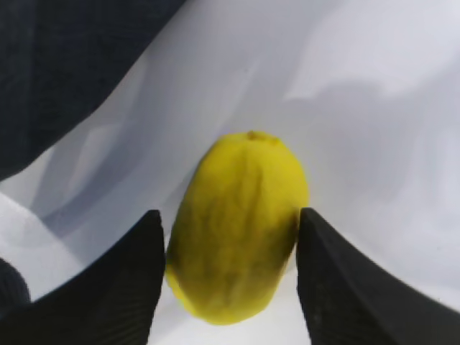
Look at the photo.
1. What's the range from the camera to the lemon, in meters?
0.108 m.
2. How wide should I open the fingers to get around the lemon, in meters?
0.041 m.
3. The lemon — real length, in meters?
0.066 m.
